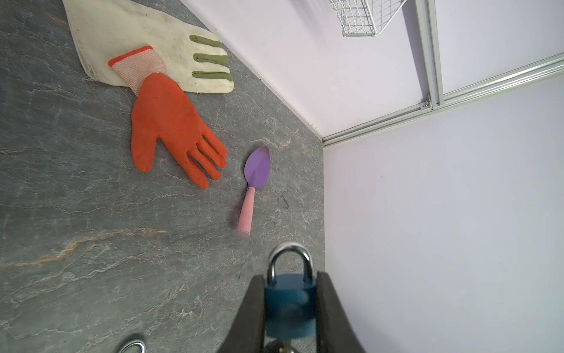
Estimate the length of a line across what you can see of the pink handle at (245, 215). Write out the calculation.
Real size ≈ 10.3 cm
Edge pixels: (242, 238), (249, 186)
Apparent size = √((249 - 242)² + (238 - 186)²) = 52 px
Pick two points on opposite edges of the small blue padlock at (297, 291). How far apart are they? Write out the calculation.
Real size ≈ 2.1 cm
Edge pixels: (264, 291), (316, 291)
Apparent size = 316 - 264 = 52 px
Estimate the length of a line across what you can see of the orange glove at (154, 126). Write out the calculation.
Real size ≈ 11.3 cm
Edge pixels: (131, 144), (190, 101)
Apparent size = √((190 - 131)² + (144 - 101)²) = 73 px
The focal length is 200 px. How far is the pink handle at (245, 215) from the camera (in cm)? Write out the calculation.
Depth = focal length × real size / apparent size = 200 × 10.3 / 52 = 39.6 cm
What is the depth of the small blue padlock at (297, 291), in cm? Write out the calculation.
Depth = focal length × real size / apparent size = 200 × 2.1 / 52 = 8.1 cm
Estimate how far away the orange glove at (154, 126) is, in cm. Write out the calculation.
Depth = focal length × real size / apparent size = 200 × 11.3 / 73 = 31.0 cm
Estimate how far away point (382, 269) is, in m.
0.597
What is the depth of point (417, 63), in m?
0.529
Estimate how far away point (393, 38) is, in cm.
47.7
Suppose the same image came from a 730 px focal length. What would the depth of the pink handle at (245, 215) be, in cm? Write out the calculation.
Depth = focal length × real size / apparent size = 730 × 10.3 / 52 = 144.6 cm
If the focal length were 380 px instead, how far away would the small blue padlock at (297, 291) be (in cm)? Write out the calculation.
Depth = focal length × real size / apparent size = 380 × 2.1 / 52 = 15.3 cm
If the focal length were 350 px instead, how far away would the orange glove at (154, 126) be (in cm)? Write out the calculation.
Depth = focal length × real size / apparent size = 350 × 11.3 / 73 = 54.2 cm
